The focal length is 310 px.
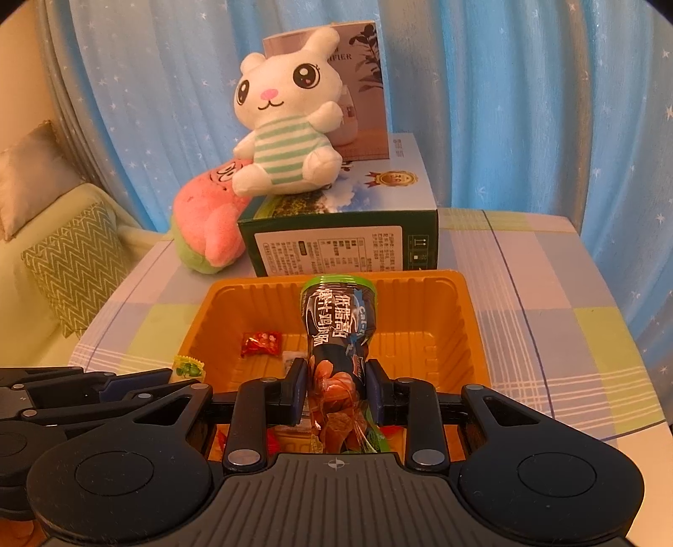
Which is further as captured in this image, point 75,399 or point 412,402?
point 75,399

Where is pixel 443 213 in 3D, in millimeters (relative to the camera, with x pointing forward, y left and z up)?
(506, -185, 134)

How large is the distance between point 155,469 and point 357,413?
3.49 inches

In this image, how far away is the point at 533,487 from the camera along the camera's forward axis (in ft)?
0.138

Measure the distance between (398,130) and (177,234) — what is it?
0.395 m

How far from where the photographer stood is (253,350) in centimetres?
33.5

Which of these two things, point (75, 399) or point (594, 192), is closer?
point (75, 399)

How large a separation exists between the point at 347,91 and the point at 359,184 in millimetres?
123

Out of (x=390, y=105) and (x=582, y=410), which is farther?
(x=390, y=105)

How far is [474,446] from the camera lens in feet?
0.223

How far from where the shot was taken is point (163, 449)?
5.4cm

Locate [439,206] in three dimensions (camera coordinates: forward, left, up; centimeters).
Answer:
(54.0, -19.1, 15.6)

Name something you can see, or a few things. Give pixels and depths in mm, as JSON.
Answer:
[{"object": "checked tabletop", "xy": [547, 303], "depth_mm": 331}, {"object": "pink plush", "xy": [210, 227], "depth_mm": 389}, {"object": "green box", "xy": [345, 240], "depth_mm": 312}, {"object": "white bunny plush", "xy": [286, 126], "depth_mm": 277}, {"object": "dark snack pouch", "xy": [337, 328], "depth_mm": 150}]

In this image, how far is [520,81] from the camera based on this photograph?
0.393 meters

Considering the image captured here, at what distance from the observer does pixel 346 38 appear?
0.900 feet

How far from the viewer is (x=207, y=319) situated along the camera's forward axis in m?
0.311

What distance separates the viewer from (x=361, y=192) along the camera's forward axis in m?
0.316

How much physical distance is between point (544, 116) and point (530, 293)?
329 mm
